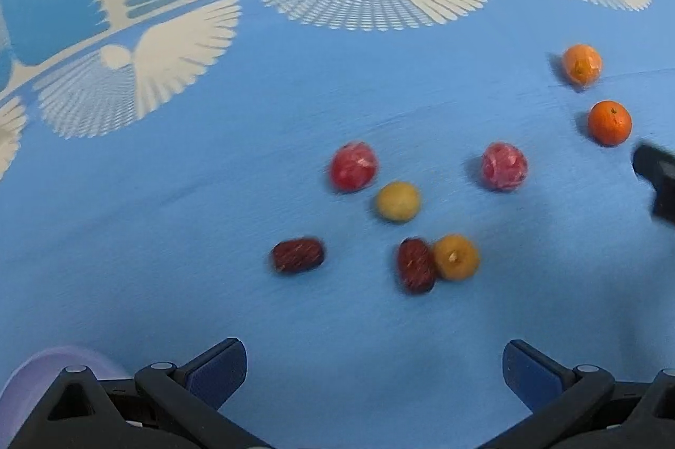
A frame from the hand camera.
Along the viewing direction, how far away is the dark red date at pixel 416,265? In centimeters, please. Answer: Approximately 22.3 cm.
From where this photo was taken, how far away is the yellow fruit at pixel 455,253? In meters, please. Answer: Approximately 0.217 m.
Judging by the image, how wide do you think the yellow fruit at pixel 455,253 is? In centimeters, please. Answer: Approximately 2.5 cm.
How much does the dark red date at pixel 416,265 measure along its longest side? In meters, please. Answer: Approximately 0.033 m.
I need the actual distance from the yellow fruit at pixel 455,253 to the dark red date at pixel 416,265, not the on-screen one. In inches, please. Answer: Approximately 0.9 in.
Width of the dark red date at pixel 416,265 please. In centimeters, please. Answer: Approximately 2.1 cm.
